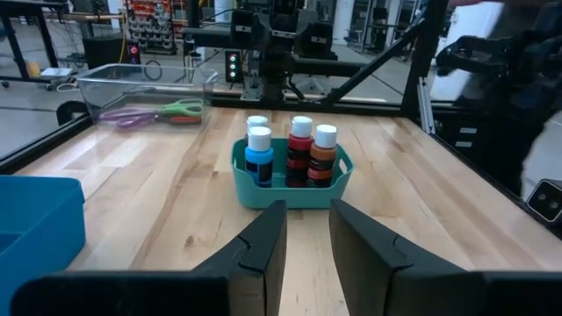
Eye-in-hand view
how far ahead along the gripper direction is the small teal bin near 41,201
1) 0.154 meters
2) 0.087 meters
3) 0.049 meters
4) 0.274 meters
1) 0.154 meters
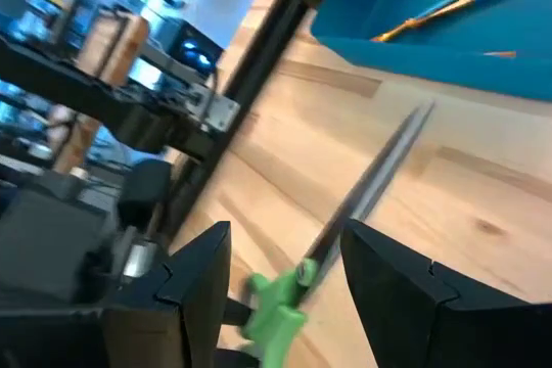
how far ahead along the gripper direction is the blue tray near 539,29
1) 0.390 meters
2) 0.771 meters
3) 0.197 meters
3) 0.197 meters
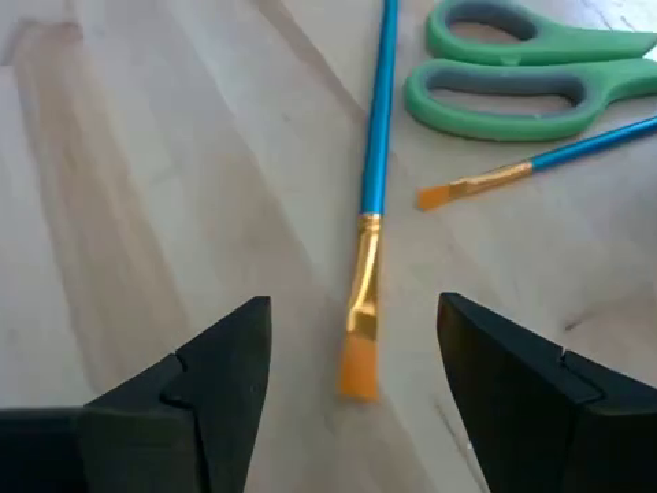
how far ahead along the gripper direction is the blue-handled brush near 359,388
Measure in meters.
0.006 meters
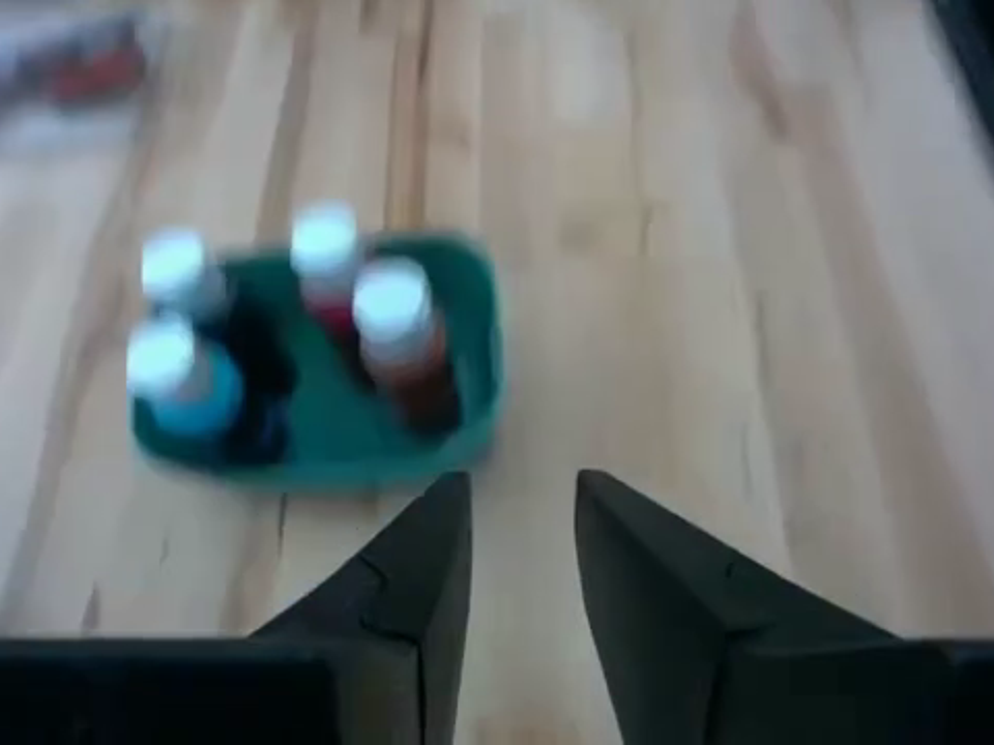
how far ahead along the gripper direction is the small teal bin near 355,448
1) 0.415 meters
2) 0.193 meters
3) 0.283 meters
2) 0.193 meters
